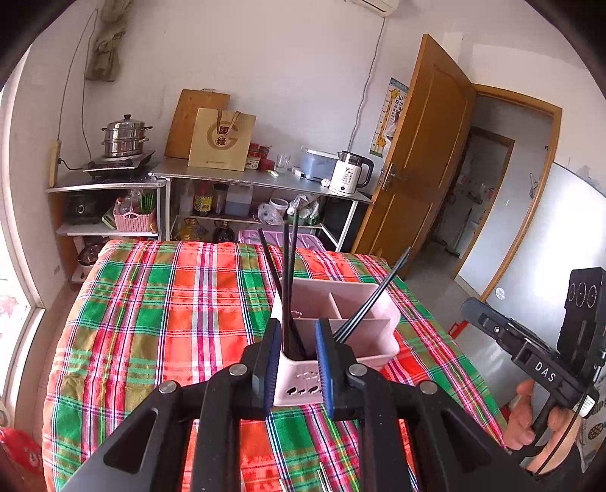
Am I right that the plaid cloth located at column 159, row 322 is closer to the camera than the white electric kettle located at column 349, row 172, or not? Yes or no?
yes
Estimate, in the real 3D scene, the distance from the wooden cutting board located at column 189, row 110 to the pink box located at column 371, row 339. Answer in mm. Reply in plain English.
I get 1453 millimeters.
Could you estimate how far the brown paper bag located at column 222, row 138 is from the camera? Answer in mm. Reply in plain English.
Around 1013 millimeters.
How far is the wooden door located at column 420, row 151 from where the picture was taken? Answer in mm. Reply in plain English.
Around 1231 millimeters.
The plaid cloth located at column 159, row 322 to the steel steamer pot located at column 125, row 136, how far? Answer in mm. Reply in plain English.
Just about 1074 millimeters.
